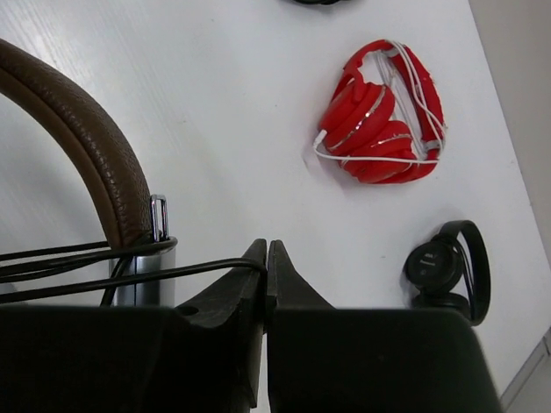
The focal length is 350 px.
| greater camera distance (point column 224, row 292, point column 20, row 233) | Point column 20, row 233 |
| lens-to-point column 188, row 94 distance | 33.3 centimetres |
| distance camera to point column 527, row 134 | 55.6 centimetres |
